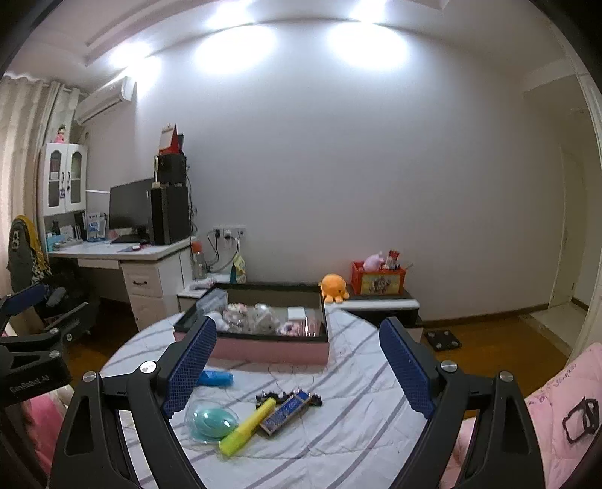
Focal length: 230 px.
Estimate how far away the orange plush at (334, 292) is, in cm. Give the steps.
Real span ≈ 17.8 cm
Edge pixels: (330, 273), (337, 303)
Apparent span = √((337 - 330)² + (303 - 273)²) = 31 px
Distance = focal length · real span / apparent span = 230 · 17.8 / 31 = 132.1 cm
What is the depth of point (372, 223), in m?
1.484
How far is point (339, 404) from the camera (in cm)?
27.0
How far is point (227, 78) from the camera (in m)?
1.290
